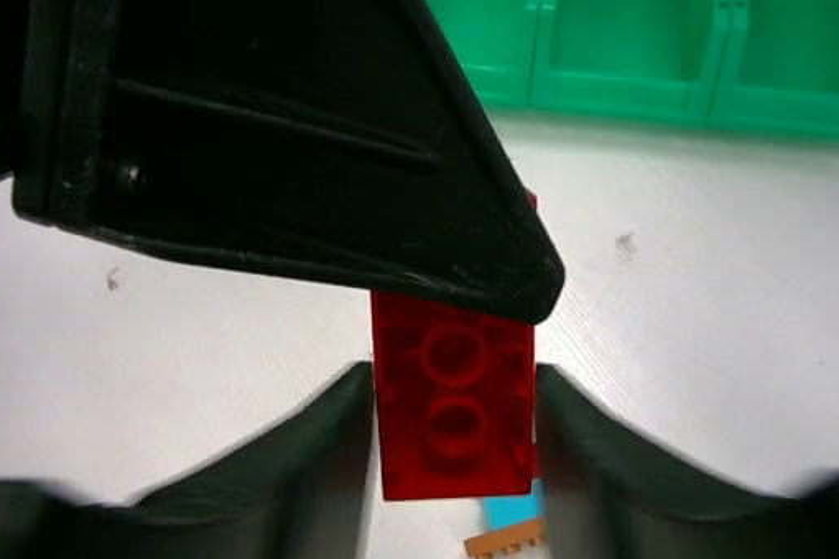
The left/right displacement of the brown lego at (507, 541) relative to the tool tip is 2.9 cm to the right.
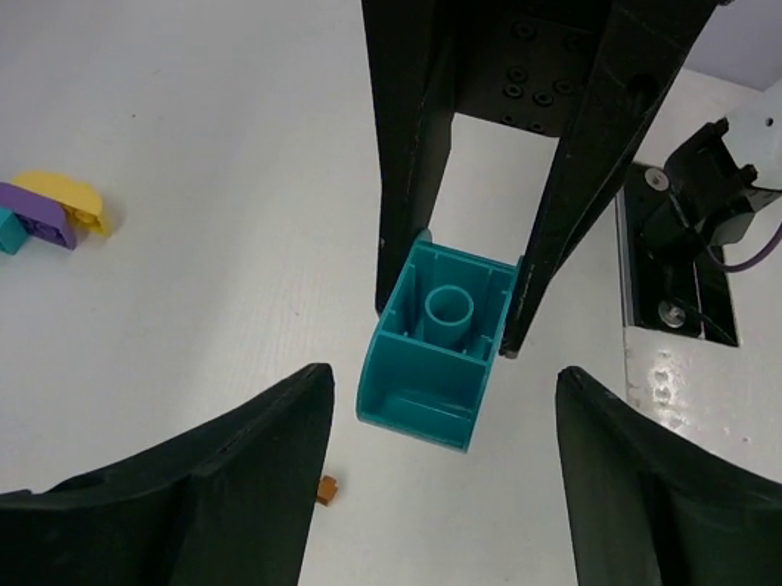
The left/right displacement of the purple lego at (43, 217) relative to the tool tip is 28.6 cm to the left.
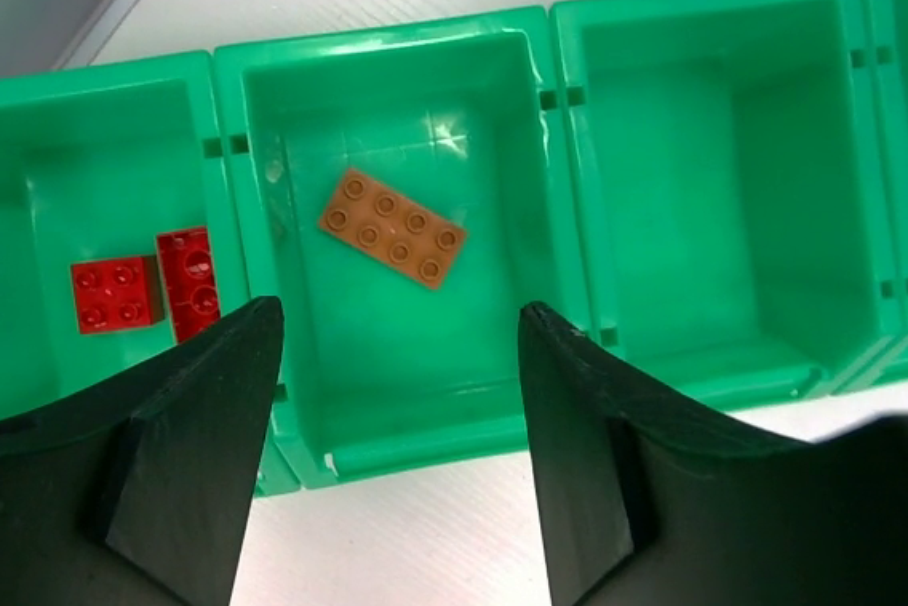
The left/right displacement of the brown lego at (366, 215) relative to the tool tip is 1.9 cm to the left.
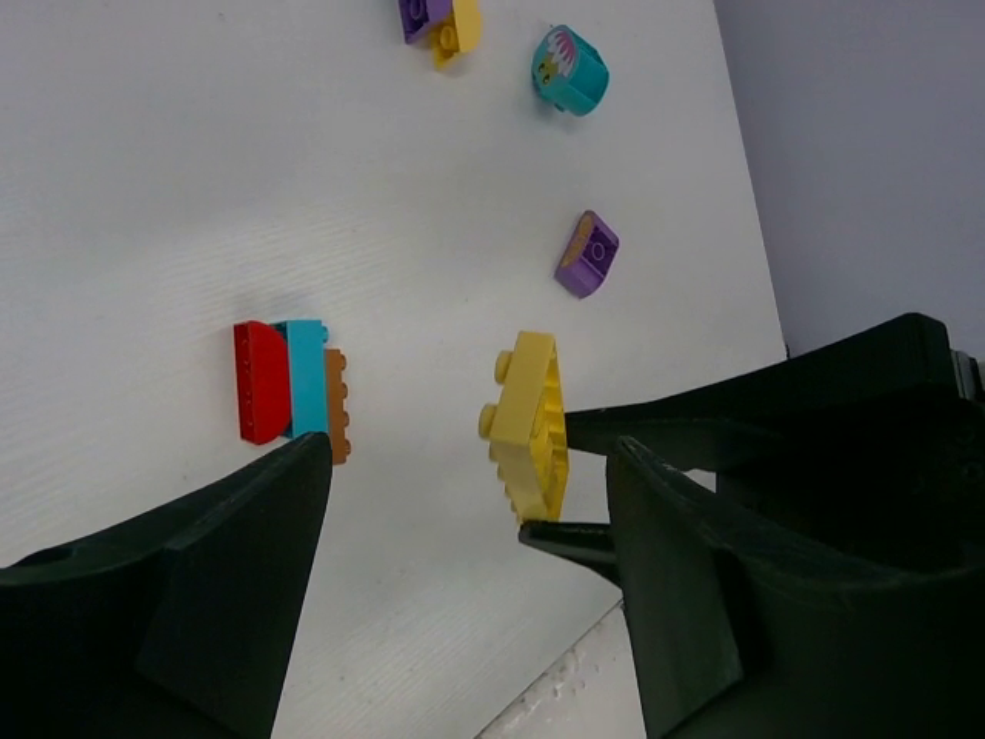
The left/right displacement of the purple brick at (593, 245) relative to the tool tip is 8.5 cm to the right.
